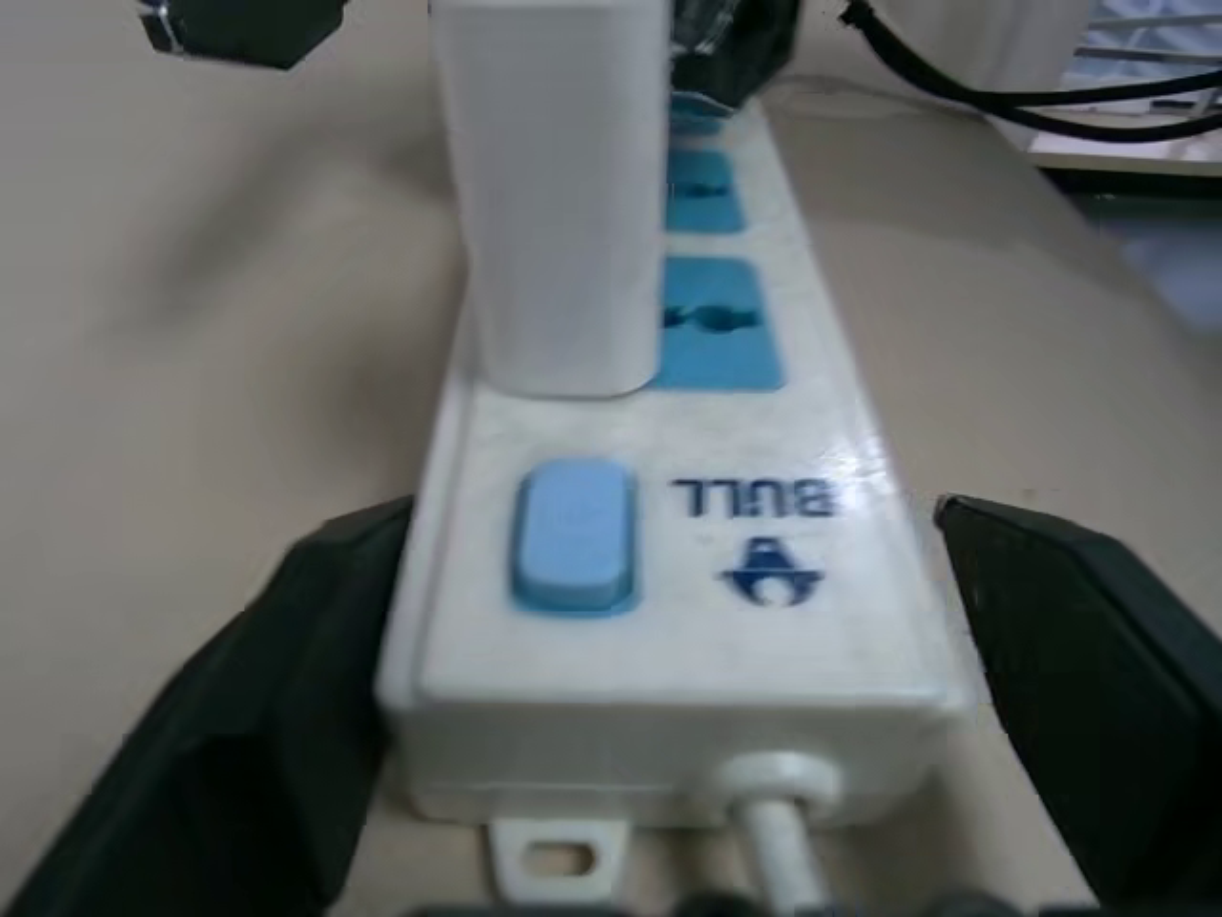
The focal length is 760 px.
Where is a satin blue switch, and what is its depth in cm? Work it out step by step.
Position in the image: (573, 537)
Opposite edges: (512, 534), (634, 534)
Size in the image = 634 − 512 = 122 px
Actual size ≈ 1.3 cm
Depth = focal length × actual size / size in the image = 760 × 1.3 / 122 = 8.1 cm
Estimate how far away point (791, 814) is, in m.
0.078
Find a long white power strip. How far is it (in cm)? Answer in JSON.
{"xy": [766, 629], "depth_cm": 7.8}
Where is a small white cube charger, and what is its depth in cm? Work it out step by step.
Position in the image: (552, 190)
Opposite edges: (459, 199), (665, 199)
Size in the image = 665 − 459 = 206 px
Actual size ≈ 2.4 cm
Depth = focal length × actual size / size in the image = 760 × 2.4 / 206 = 8.9 cm
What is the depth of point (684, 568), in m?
0.083
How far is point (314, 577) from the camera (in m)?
0.075
